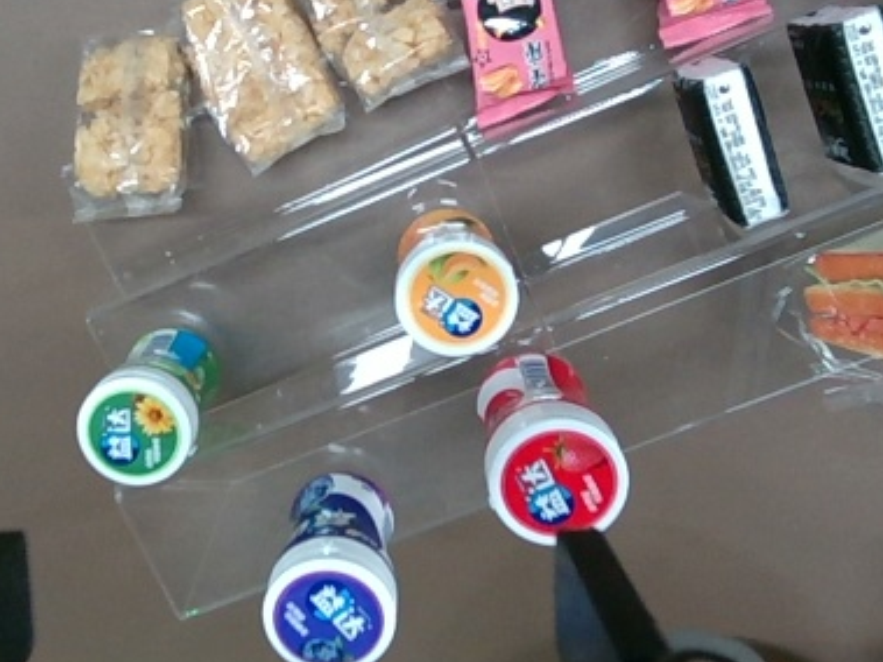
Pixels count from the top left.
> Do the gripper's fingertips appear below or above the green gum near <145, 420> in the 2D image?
Below
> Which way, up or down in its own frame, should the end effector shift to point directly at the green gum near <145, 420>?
Down
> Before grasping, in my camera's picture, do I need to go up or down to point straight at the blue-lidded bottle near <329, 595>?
Down
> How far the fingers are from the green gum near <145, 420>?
About 282 mm
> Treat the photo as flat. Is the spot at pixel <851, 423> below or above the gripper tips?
Above
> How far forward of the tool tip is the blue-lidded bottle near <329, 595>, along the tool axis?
About 195 mm
